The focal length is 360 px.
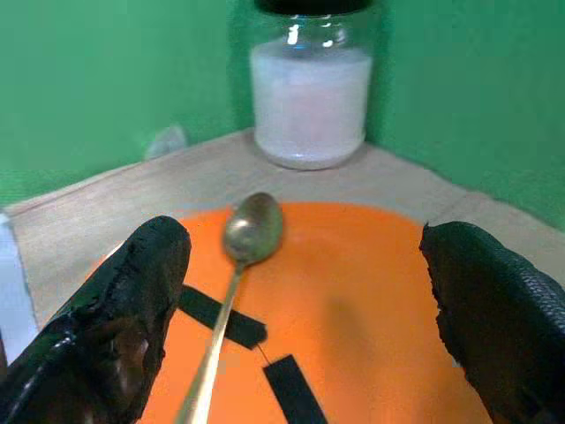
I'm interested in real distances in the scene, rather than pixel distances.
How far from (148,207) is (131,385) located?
244mm

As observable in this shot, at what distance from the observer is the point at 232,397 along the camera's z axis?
17.3cm

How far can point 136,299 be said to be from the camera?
0.067 m

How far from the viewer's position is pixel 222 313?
210 millimetres

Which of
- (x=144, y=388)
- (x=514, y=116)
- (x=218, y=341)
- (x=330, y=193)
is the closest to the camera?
(x=144, y=388)

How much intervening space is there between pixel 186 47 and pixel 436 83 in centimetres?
21.1

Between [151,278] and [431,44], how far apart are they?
0.278m

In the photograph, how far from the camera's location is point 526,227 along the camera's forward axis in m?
0.258

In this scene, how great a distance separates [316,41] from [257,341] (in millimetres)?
211

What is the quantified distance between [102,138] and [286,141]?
0.161 metres

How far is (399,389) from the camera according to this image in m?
0.168

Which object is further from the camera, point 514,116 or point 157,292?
point 514,116

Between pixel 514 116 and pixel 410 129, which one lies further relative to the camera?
pixel 410 129

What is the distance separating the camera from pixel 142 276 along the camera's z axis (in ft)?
0.235

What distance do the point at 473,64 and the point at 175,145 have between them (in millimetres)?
262

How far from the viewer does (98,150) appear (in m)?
0.318

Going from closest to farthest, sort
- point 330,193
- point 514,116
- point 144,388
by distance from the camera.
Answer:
1. point 144,388
2. point 514,116
3. point 330,193

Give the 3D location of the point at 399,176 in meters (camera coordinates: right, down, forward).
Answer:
(0.104, -0.028, 0.318)

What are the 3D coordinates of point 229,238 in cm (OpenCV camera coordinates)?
(-3.6, 2.0, 24.0)

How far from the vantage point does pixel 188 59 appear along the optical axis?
317 mm

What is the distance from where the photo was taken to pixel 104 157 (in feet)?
1.060

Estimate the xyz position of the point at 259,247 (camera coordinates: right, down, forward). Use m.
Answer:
(-0.015, 0.026, 0.235)

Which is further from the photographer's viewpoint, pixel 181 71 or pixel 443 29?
pixel 181 71
